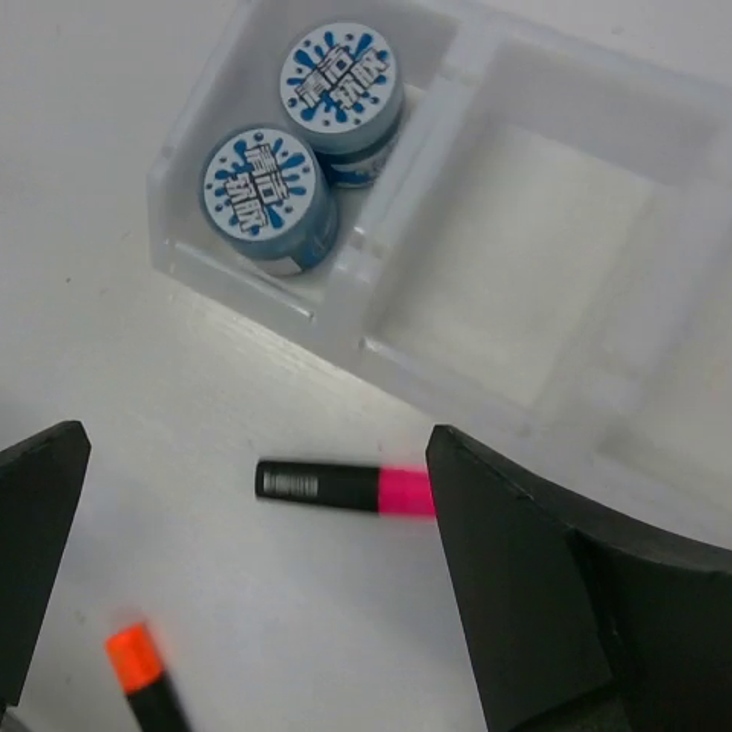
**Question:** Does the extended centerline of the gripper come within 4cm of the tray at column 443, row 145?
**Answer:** No

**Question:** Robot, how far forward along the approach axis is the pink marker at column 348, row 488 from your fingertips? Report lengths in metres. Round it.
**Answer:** 0.08m

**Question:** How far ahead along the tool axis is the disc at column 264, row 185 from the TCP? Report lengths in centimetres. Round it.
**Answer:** 18cm

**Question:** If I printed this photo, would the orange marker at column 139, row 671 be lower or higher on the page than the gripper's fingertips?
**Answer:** Lower

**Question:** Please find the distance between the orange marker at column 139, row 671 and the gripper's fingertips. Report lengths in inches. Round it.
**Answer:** 11in

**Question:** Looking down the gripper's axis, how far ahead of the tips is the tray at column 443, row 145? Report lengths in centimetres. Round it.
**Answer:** 17cm

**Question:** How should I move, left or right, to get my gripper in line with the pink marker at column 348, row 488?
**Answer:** Right

